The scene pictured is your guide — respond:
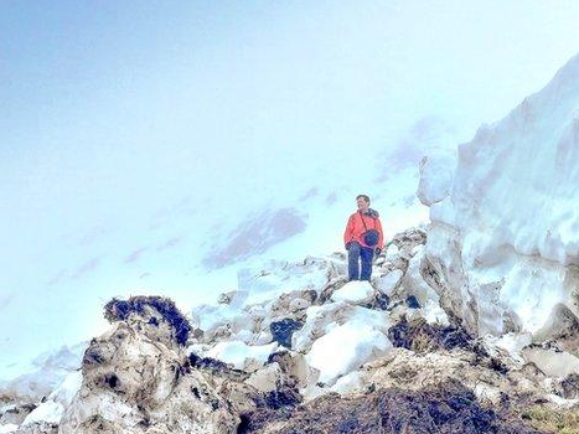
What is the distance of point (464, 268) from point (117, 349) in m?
6.65

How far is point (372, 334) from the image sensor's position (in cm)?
1130

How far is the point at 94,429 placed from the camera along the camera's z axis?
20.8ft

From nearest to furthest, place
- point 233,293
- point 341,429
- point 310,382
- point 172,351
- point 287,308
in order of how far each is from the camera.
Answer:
point 341,429, point 172,351, point 310,382, point 287,308, point 233,293

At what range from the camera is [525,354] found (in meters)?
9.83

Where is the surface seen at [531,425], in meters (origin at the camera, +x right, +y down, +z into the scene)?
(2.63, 2.27, 7.27)

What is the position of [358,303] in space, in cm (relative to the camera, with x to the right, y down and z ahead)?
(153, 189, 1498)

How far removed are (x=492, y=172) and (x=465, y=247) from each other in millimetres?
1432

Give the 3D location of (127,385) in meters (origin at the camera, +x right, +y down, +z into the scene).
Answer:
(-1.95, 2.04, 8.35)

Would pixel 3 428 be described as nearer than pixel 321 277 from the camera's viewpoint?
Yes

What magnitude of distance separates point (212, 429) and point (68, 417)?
1.72 meters

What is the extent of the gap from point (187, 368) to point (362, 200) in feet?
27.0

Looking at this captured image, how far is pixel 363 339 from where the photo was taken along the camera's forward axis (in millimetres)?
11130

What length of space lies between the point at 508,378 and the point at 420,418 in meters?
2.03

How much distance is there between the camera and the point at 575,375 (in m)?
8.97

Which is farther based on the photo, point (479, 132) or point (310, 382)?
point (479, 132)

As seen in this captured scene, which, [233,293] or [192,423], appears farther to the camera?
[233,293]

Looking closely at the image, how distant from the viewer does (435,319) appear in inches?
502

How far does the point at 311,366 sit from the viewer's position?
10922 millimetres

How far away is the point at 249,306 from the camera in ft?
67.5

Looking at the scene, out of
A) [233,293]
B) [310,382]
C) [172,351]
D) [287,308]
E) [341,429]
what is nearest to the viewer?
[341,429]

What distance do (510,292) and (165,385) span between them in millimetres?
5687

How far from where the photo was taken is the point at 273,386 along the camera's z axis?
10.4 m
